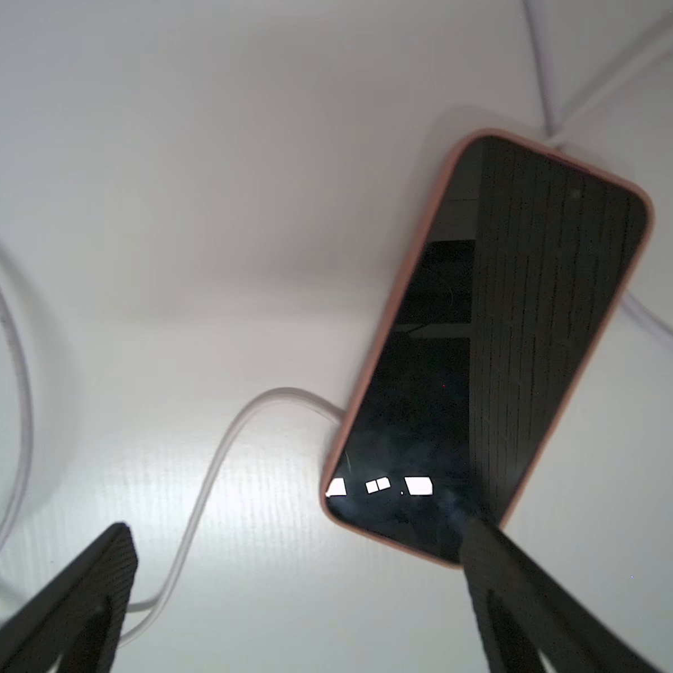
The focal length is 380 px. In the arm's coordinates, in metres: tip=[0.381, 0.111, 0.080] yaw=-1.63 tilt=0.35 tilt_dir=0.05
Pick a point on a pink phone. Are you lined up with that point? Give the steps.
Pink phone: pixel (530, 236)
Spot straight below the gripper: (310, 435)
Offset right in the image ≈ 0.083 m
Offset up in the image ≈ 0.078 m
Image right, in the arm's axes = (cos(yaw), sin(yaw)) = (cos(-1.63), sin(-1.63)) = (-0.059, -0.998)
Image up, in the arm's axes = (-sin(yaw), cos(yaw)) = (0.998, -0.059)
Move = offset right * image right + offset up * image up = 0.083 * (-0.059, -0.998) + 0.078 * (0.998, -0.059) = (0.073, -0.087) m
Goal = tip + move = (0.381, 0.111) + (0.073, -0.087) = (0.454, 0.024) m
Length of the move = sqrt(0.073^2 + (-0.087)^2) = 0.114 m
Lined up (within 0.02 m)? 0.114 >= 0.02, so no
